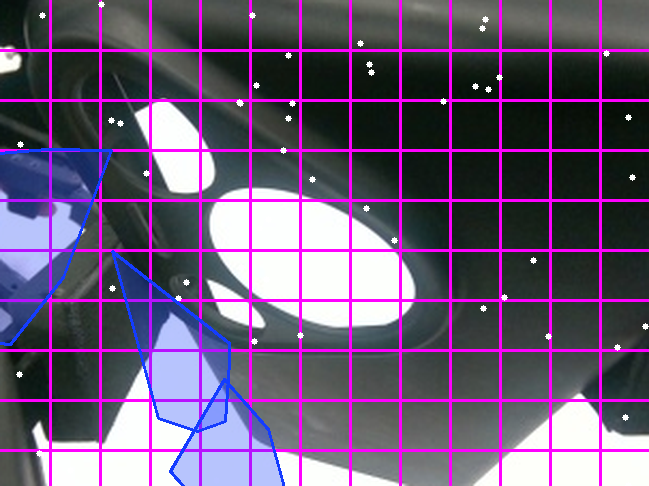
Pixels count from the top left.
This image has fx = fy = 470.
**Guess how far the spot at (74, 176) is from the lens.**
Somewhere near 0.272m.

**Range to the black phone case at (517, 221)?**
The depth is 0.057m.

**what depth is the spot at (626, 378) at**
Its depth is about 0.077m.

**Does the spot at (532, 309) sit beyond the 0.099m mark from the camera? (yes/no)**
no

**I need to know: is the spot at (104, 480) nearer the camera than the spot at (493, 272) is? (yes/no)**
no

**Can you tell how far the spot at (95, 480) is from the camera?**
The spot at (95, 480) sits about 0.261m away.

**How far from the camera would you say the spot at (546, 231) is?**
The depth is 0.057m.

